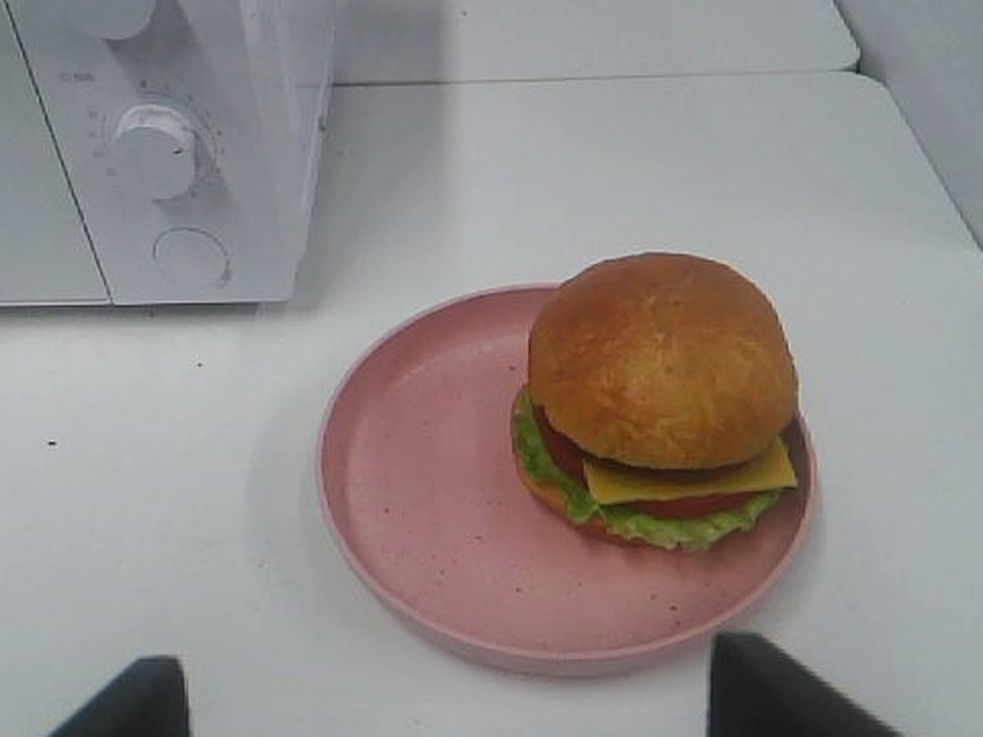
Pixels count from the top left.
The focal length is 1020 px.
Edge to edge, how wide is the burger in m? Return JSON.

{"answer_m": 0.120}

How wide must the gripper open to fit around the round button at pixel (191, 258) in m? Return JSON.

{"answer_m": 0.035}

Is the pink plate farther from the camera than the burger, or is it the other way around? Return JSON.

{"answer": "pink plate"}

